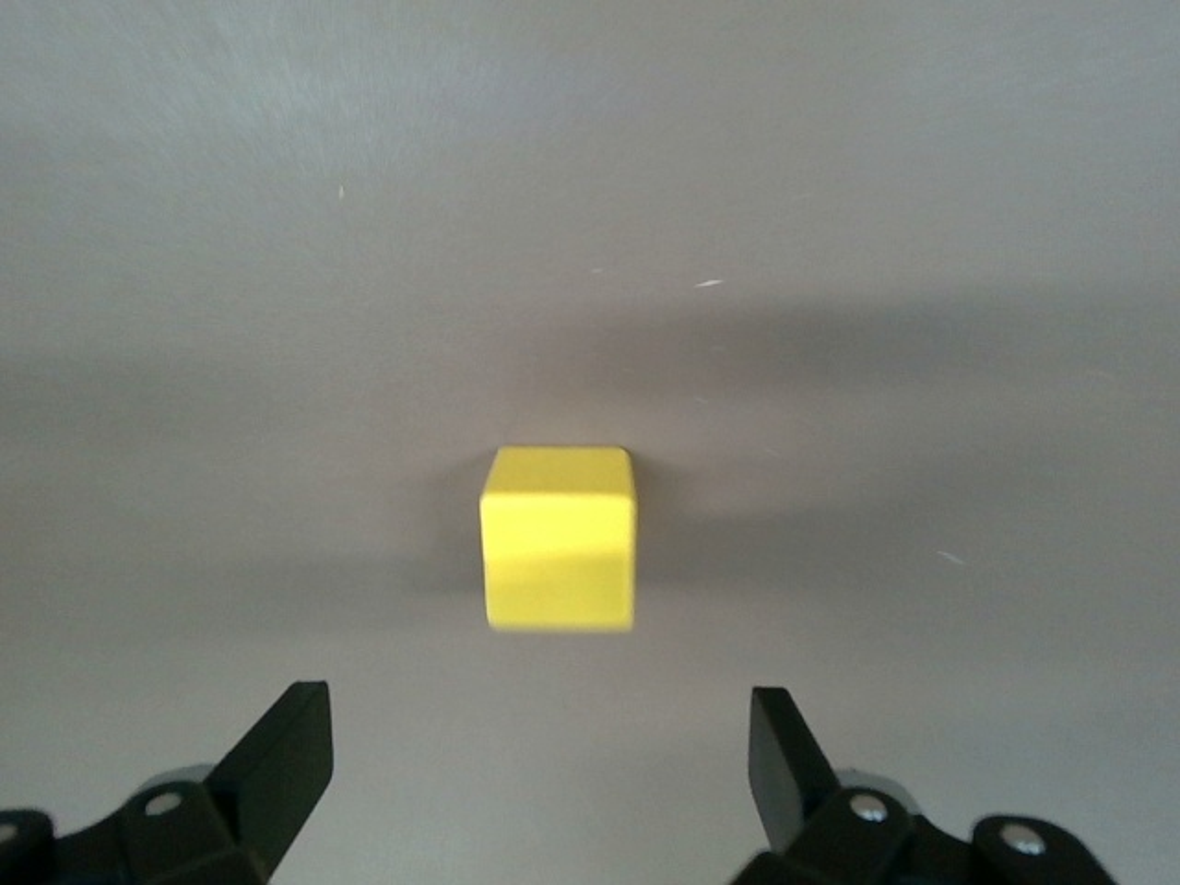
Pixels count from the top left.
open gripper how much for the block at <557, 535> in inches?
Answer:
1.9 in
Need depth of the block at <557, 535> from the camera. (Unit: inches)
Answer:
8.9 in
